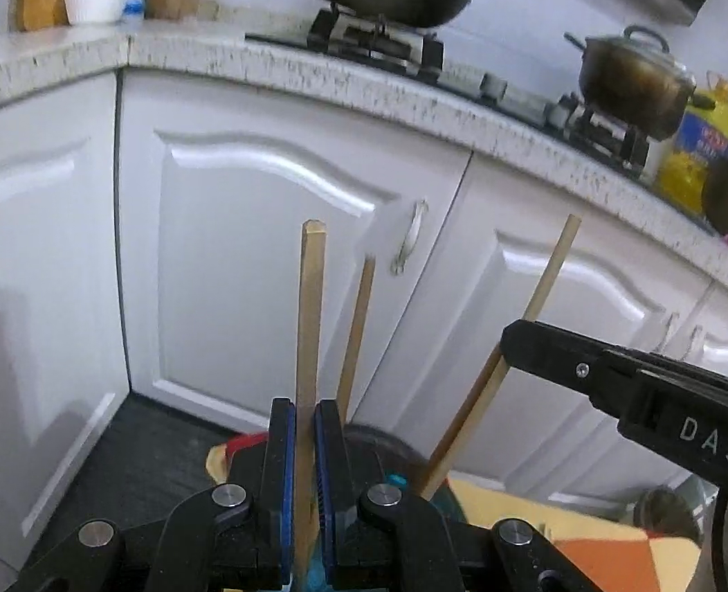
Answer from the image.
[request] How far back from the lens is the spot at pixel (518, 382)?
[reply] It's 64.9 cm away.
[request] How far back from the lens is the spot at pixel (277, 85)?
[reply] It's 41.5 cm away.
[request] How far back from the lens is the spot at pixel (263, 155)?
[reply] It's 48.7 cm away.
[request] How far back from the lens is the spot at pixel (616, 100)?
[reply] It's 59.6 cm away.
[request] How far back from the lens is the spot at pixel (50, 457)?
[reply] It's 50.5 cm away.
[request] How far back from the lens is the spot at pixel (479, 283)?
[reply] It's 55.8 cm away.
